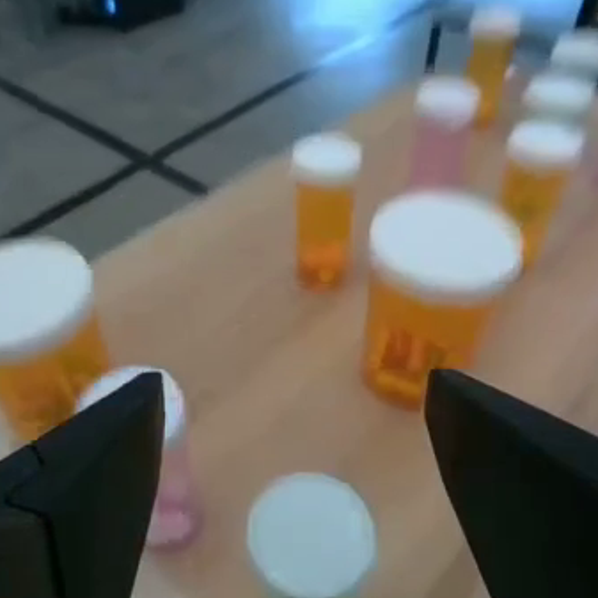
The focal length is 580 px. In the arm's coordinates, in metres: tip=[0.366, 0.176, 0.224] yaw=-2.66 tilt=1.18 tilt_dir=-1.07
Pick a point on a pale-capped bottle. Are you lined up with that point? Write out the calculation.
Pale-capped bottle: pixel (309, 531)
Spot straight below the gripper: (291, 475)
Error right in the picture ≈ 0.003 m
Error up in the picture ≈ -0.013 m
Picture right, in the arm's axes = (cos(yaw), sin(yaw)) = (cos(-2.66), sin(-2.66)) = (-0.886, -0.463)
Picture up, in the arm's axes = (-sin(yaw), cos(yaw)) = (0.463, -0.886)
Move = error right * picture right + error up * picture up = 0.003 * (-0.886, -0.463) + (-0.013) * (0.463, -0.886) = (-0.009, 0.010) m
New position = tip + move = (0.366, 0.176) + (-0.009, 0.010) = (0.357, 0.186) m
Distance to move = sqrt((-0.009)^2 + 0.010^2) = 0.013 m
Lined up (within 0.02 m)? 0.013 < 0.02, so yes
